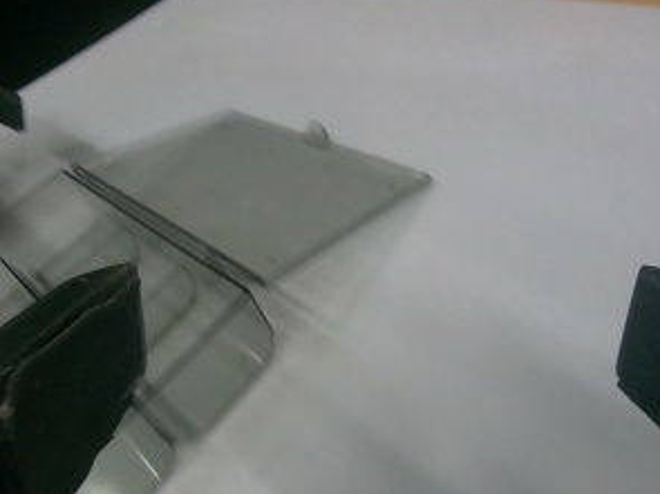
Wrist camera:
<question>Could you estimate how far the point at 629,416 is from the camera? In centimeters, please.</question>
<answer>Somewhere near 16.9 cm.</answer>
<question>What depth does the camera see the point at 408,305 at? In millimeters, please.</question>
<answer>Roughly 224 mm.</answer>
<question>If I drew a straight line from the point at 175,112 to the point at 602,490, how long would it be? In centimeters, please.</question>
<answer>Estimated: 37.9 cm.</answer>
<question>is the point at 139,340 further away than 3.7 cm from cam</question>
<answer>yes</answer>
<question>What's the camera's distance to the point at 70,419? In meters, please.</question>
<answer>About 0.064 m.</answer>
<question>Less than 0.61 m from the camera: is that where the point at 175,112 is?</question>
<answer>yes</answer>
